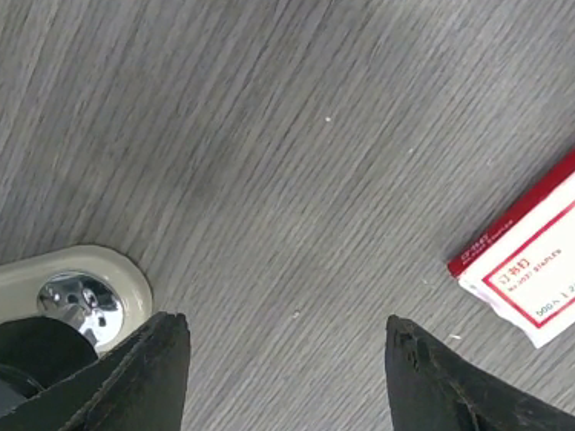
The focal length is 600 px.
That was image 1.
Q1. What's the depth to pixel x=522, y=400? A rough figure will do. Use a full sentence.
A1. Pixel x=522, y=400 has a depth from the camera of 9 centimetres.

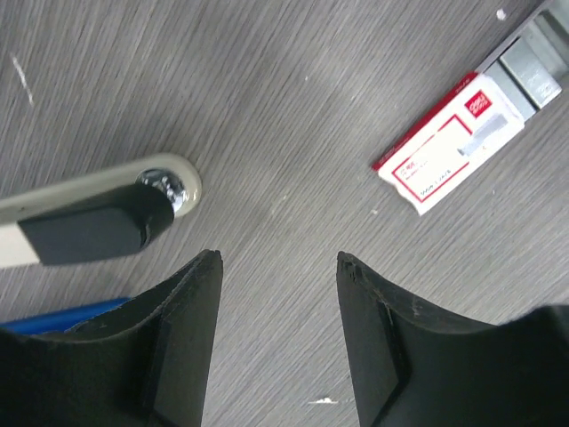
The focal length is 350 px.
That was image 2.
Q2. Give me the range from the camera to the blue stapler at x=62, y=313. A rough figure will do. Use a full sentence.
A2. The blue stapler at x=62, y=313 has a depth from the camera of 24 centimetres.

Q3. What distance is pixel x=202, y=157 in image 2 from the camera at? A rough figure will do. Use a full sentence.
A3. The depth of pixel x=202, y=157 in image 2 is 20 centimetres.

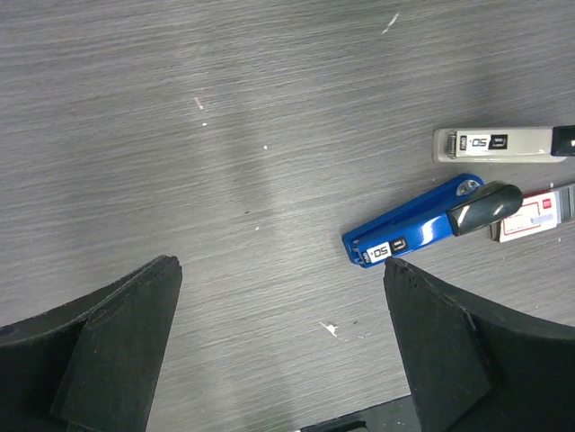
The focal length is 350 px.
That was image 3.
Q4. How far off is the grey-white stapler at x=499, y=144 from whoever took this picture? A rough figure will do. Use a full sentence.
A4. The grey-white stapler at x=499, y=144 has a depth from the camera of 31 centimetres.

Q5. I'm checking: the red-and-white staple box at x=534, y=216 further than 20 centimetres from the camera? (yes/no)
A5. yes

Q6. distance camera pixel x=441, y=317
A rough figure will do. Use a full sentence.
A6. Looking through the camera, pixel x=441, y=317 is about 9 centimetres away.

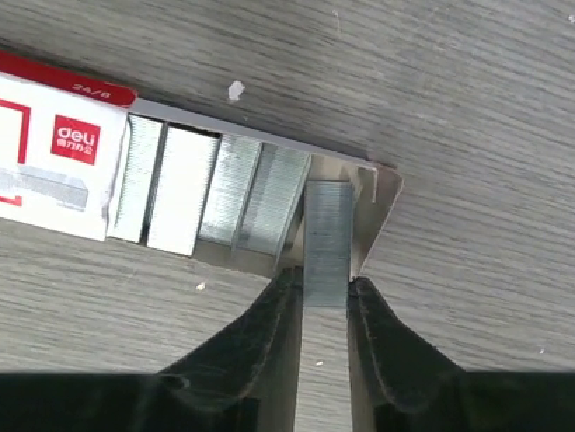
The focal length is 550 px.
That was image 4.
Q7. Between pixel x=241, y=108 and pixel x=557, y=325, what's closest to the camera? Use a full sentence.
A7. Of the two, pixel x=241, y=108 and pixel x=557, y=325, the one nearest the camera is pixel x=241, y=108.

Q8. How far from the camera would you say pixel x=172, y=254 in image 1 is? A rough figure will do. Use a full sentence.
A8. The distance between the lens and pixel x=172, y=254 in image 1 is 19 centimetres.

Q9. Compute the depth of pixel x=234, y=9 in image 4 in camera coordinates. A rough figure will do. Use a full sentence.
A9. Pixel x=234, y=9 in image 4 appears at a camera distance of 13 centimetres.

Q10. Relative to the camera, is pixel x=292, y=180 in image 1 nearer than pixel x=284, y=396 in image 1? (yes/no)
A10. yes

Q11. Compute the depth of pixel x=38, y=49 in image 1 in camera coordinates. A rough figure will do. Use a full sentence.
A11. Pixel x=38, y=49 in image 1 has a depth from the camera of 17 centimetres.

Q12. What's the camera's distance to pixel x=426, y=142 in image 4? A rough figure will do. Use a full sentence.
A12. The distance between the lens and pixel x=426, y=142 in image 4 is 14 centimetres.

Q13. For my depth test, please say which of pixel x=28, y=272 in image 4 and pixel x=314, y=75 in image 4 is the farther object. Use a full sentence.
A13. Between pixel x=28, y=272 in image 4 and pixel x=314, y=75 in image 4, the more distant from the lens is pixel x=28, y=272 in image 4.

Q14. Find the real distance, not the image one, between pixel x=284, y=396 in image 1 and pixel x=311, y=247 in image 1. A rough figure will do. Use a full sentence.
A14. Measured point to point, pixel x=284, y=396 in image 1 and pixel x=311, y=247 in image 1 are 6 centimetres apart.

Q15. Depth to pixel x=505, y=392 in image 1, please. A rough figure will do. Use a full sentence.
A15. Looking through the camera, pixel x=505, y=392 in image 1 is about 9 centimetres away.

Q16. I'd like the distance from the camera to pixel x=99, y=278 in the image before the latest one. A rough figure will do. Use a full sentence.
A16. Relative to the camera, pixel x=99, y=278 in the image before the latest one sits at a depth of 31 centimetres.

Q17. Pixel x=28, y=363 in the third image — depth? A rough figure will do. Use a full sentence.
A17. Along the camera's viewing axis, pixel x=28, y=363 in the third image is 6 centimetres out.

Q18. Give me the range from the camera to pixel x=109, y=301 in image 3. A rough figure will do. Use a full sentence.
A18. Seen from the camera, pixel x=109, y=301 in image 3 lies at a depth of 9 centimetres.

